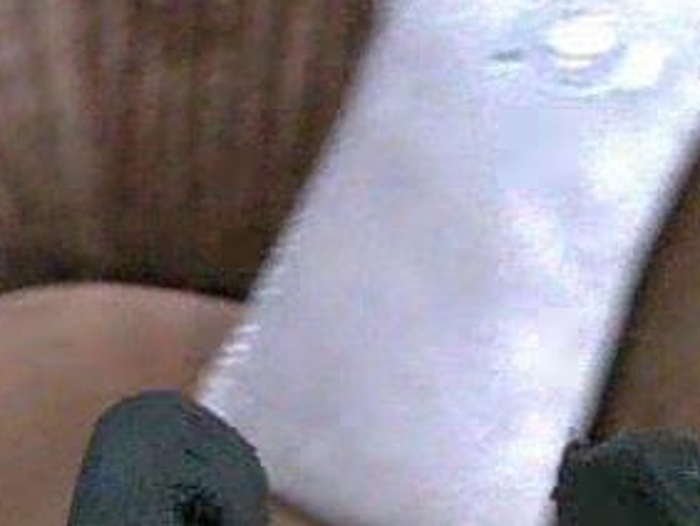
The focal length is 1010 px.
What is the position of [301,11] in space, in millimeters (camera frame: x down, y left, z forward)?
(-200, 40, 835)

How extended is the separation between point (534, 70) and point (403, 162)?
0.096m

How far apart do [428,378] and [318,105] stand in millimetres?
320

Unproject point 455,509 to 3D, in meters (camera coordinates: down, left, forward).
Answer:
(0.145, -0.062, 0.580)

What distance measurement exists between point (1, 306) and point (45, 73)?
0.198 m

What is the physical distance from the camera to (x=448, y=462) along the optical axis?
0.583 metres

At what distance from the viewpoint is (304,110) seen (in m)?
0.838

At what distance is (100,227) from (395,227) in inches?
14.20

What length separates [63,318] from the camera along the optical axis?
33.01 inches

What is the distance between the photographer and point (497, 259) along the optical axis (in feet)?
1.955

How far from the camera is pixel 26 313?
33.17 inches

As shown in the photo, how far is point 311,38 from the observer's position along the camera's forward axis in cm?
83.4

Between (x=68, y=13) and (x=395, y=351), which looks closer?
(x=395, y=351)

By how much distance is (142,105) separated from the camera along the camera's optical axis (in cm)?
85.0

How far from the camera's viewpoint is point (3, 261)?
2.847 feet

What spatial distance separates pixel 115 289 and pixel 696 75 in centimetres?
52.1

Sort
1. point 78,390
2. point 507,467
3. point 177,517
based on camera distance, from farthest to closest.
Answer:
point 78,390 > point 507,467 > point 177,517

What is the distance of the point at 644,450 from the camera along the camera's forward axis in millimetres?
89

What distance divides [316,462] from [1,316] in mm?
359

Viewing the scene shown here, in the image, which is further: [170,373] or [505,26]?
[170,373]

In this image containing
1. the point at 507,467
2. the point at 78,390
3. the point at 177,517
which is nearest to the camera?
the point at 177,517

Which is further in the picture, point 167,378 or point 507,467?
point 167,378

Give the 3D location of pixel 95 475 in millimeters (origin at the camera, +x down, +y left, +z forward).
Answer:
(16, 19, 75)
